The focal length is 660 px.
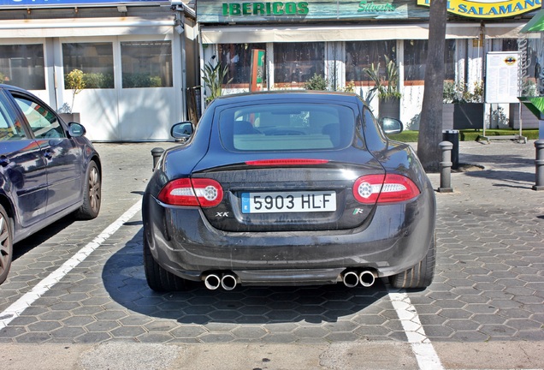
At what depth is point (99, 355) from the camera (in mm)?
3943

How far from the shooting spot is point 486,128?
17703 millimetres

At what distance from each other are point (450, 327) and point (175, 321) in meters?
1.82

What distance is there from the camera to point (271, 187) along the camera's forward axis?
13.4 feet

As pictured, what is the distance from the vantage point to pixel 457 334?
4.17 metres

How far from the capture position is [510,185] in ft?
32.7

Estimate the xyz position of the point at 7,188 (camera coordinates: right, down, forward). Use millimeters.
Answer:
(-2177, 32, 5430)

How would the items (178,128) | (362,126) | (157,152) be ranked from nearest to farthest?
(362,126), (178,128), (157,152)

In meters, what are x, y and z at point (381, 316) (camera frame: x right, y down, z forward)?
(0.75, 0.90, 4.53)

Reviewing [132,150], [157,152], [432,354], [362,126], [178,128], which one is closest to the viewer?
[432,354]

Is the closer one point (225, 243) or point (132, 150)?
point (225, 243)

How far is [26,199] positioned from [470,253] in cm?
405

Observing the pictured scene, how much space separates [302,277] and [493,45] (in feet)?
50.9

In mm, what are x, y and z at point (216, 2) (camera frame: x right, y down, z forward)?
(-1414, -4680, 16922)

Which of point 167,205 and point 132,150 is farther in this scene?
point 132,150

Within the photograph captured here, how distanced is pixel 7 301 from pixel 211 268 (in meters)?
1.85

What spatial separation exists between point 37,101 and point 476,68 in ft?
44.9

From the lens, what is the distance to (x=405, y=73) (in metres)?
17.8

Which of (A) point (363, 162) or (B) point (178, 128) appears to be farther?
(B) point (178, 128)

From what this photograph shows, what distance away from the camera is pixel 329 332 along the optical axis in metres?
4.26

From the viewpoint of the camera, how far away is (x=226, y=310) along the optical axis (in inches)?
185

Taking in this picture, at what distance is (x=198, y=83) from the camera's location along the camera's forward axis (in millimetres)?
19875

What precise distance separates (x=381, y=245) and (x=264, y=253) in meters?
0.72
